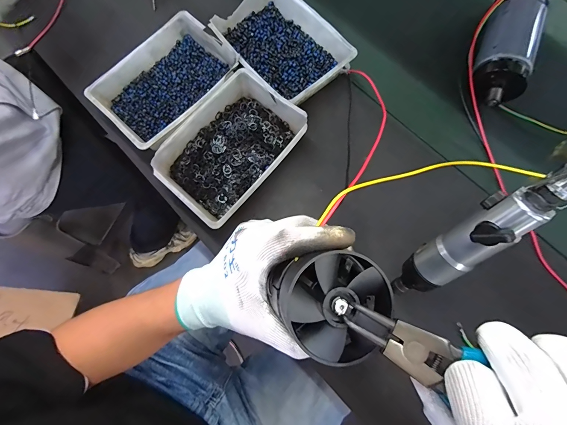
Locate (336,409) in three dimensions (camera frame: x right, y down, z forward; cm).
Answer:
(8.5, 33.0, 52.9)

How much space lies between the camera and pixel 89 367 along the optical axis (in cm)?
33.2

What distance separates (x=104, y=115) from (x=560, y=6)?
0.809m

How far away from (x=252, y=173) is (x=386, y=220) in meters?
0.197

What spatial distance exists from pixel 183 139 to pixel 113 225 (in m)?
0.722

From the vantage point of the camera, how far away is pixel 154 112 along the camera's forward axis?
45.4 centimetres

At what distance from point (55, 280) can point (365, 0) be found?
1.539 meters

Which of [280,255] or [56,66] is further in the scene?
[56,66]

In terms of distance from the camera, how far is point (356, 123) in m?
0.465

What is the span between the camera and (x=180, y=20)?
45.5 centimetres

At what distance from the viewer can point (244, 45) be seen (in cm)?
49.0

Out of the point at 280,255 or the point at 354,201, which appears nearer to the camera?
the point at 280,255

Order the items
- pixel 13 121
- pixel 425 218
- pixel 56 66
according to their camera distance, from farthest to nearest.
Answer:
pixel 13 121 → pixel 56 66 → pixel 425 218

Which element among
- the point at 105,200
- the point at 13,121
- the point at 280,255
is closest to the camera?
the point at 280,255

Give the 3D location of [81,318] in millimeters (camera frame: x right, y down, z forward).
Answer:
(-242, 127, 345)

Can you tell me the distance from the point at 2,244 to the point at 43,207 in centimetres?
85.0

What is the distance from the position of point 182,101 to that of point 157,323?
13.30 inches

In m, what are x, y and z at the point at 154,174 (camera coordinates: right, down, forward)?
(-0.177, -0.052, 0.390)

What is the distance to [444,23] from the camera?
55.7cm

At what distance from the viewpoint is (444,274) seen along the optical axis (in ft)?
1.048

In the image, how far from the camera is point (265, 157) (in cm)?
43.9

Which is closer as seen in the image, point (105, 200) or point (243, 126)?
point (243, 126)

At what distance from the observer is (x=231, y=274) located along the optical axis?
249 millimetres
